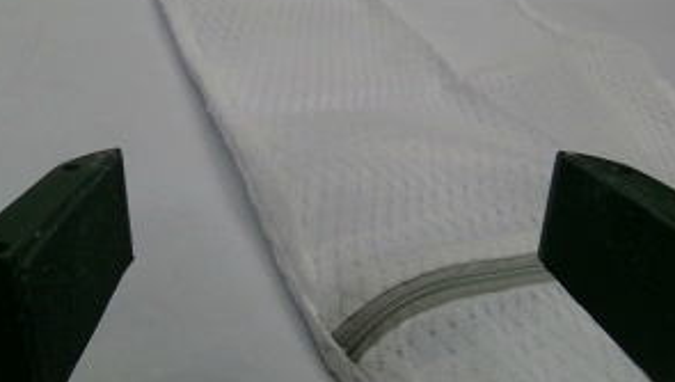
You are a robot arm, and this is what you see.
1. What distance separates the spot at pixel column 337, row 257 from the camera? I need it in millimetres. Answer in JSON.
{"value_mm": 188}
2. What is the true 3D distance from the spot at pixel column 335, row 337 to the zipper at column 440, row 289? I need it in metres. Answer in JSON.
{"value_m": 0.047}
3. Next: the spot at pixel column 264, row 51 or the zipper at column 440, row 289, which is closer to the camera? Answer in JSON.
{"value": "zipper at column 440, row 289"}
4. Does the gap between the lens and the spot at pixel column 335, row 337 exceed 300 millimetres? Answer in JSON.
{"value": false}
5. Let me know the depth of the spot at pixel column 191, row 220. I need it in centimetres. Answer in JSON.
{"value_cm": 18.1}
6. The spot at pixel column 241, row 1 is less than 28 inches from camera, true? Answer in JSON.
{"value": true}
